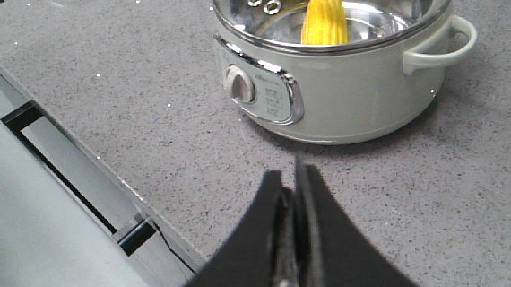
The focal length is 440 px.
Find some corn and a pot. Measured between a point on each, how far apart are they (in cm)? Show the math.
Corn: pixel (325, 20), depth: about 46.7 cm
Pot: pixel (355, 91), depth: about 38.4 cm
Gap across the image: about 7.5 cm
Depth gap = 46.7 - 38.4 = 8.3 cm
Total distance = sqrt(gap across the image^2 + depth gap^2) = sqrt(7.5^2 + 8.3^2) = 11.2 cm
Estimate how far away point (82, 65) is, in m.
0.611
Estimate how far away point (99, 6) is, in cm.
72.4
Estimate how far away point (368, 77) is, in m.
0.377
